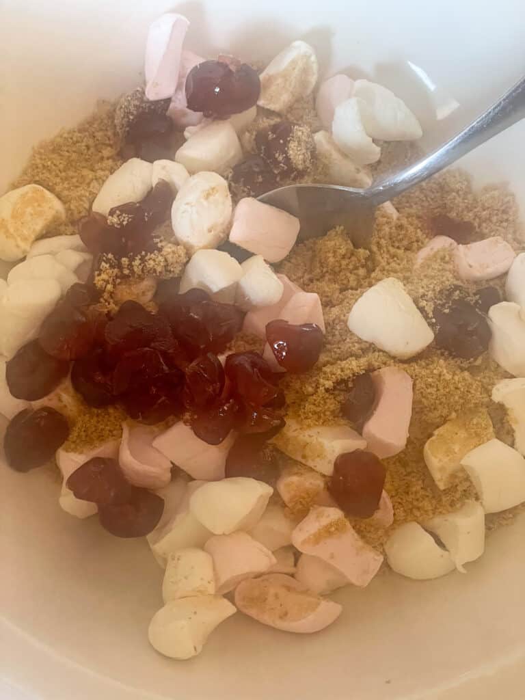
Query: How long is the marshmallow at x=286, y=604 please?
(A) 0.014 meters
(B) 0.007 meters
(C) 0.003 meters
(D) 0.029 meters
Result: D
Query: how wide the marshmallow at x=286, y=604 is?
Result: 0.014 meters.
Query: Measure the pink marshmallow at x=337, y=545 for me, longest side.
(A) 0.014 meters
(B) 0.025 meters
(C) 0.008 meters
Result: B
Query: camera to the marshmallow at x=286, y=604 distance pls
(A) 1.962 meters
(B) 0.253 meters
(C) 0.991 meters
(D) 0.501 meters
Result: B
